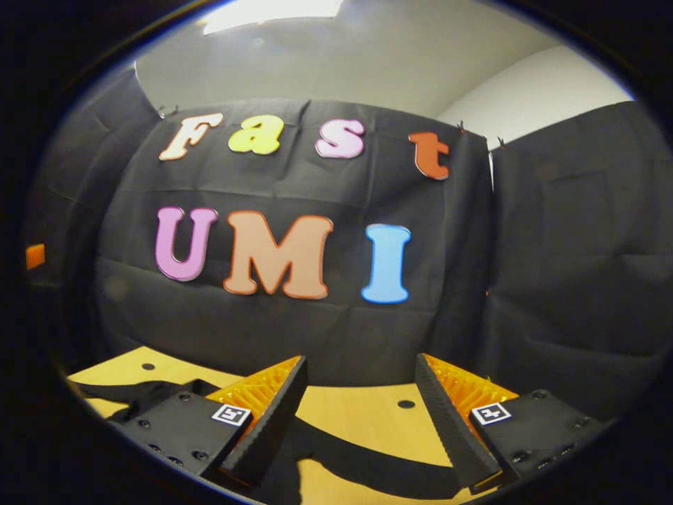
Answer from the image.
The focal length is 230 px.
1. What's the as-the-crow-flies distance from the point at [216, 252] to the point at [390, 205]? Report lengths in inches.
roughly 25.4 in
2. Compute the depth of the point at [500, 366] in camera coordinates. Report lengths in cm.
About 69.7 cm from the camera.
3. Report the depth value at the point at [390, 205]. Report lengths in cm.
The camera is 82.4 cm from the point at [390, 205].
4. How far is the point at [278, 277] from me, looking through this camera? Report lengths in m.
That's 0.732 m.
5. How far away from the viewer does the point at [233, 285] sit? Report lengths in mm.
Its depth is about 717 mm.
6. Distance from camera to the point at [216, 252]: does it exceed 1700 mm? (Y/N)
N
